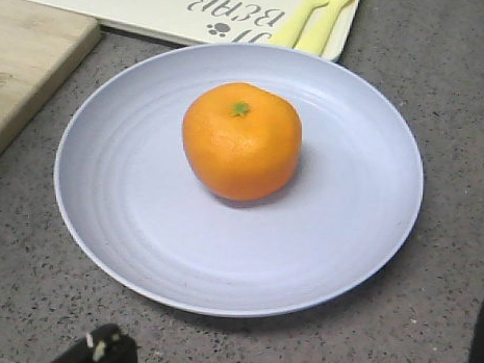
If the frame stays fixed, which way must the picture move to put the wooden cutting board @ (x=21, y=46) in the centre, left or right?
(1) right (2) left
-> (1) right
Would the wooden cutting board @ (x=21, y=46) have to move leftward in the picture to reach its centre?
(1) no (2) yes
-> (1) no
